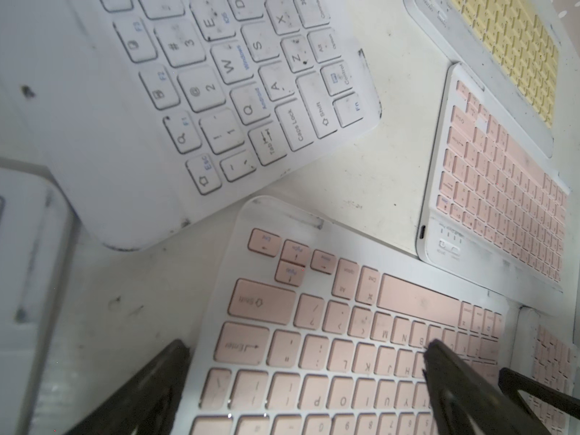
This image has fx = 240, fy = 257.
Q: Do you know how far the fingertips are from the pink-keyed keyboard @ column 327, row 313 in cm?
A: 3.4 cm
Q: The gripper needs to line up with the yellow keyboard @ column 506, row 24; what side-to-side move does that take in cm?
A: right: 18.8 cm
Q: what's the forward distance to the yellow keyboard @ column 506, row 24 from the fingertips along the tool axis
I need it in cm.
A: 21.6 cm
Q: In the wrist image, what vertical offset does the yellow keyboard @ column 506, row 24 have from the end effector's pointing axis in cm?
A: up: 13.2 cm
